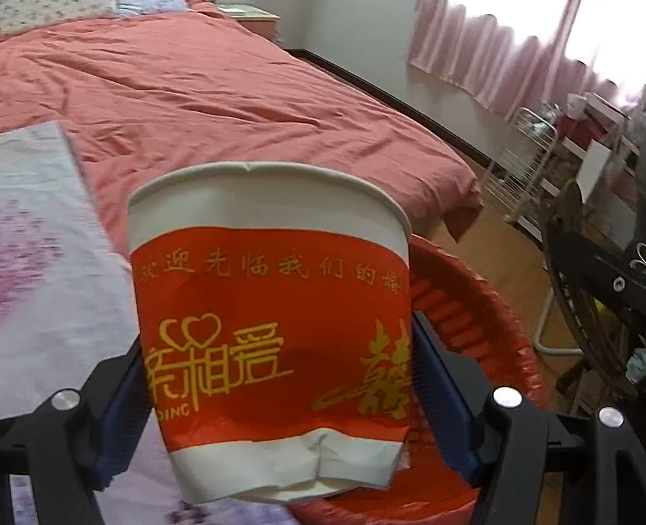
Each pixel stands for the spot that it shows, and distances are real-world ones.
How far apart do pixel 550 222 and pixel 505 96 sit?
2.25 m

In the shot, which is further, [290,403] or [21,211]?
[21,211]

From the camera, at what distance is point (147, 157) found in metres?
0.77

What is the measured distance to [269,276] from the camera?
0.276 ft

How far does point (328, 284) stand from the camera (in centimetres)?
8.6

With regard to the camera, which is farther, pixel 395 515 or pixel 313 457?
pixel 395 515

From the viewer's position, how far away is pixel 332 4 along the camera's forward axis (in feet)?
8.38

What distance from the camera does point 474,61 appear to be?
2011mm

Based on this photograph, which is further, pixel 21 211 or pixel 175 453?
pixel 21 211

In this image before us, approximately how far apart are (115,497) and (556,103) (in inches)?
88.04

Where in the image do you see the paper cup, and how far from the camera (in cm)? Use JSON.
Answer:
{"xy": [271, 319], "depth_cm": 8.2}

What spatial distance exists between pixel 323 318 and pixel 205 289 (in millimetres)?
26

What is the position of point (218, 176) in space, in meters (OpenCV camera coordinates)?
(-0.025, -0.020, 0.089)

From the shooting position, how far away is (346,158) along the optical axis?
3.103 ft

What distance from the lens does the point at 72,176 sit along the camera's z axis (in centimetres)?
30.2

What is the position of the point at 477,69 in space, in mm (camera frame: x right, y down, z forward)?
(958, -1131, 2028)

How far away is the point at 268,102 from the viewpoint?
1089 millimetres

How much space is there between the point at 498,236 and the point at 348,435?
1903mm
